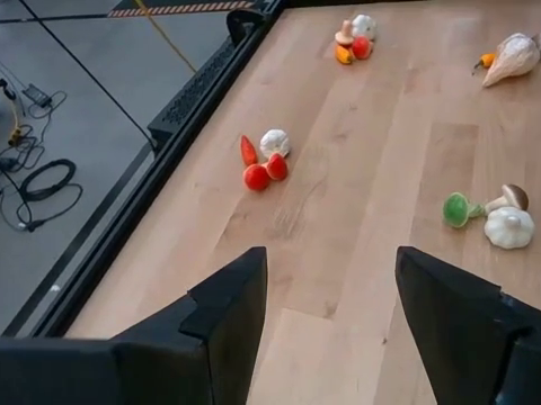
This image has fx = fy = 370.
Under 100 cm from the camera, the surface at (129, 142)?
no
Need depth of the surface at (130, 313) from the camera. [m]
0.371 m
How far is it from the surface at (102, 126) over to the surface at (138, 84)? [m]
0.424 m
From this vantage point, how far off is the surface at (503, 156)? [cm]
35.2 cm
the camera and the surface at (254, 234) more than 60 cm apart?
no
